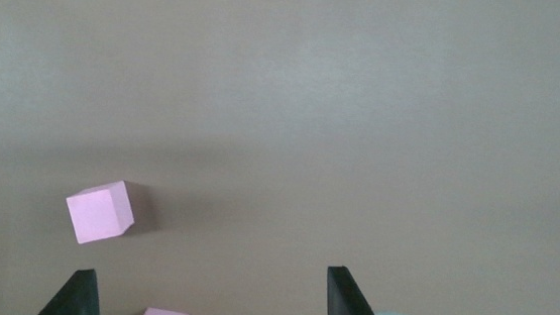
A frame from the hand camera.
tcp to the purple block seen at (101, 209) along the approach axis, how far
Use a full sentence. The remaining forward travel before the fingers are even with the purple block seen at (101, 209) is 33.4 cm.
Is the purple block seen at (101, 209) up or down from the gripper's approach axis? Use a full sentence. For pointing at the purple block seen at (101, 209), the required vertical shift in the end effector's frame is down.
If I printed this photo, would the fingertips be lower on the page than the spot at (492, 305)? No.
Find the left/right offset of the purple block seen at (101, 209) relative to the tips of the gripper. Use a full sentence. The horizontal offset in the image from the tool tip to the purple block seen at (101, 209) is 16.4 cm to the left.
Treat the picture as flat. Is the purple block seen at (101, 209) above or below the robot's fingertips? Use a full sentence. The purple block seen at (101, 209) appears above the robot's fingertips in the picture.
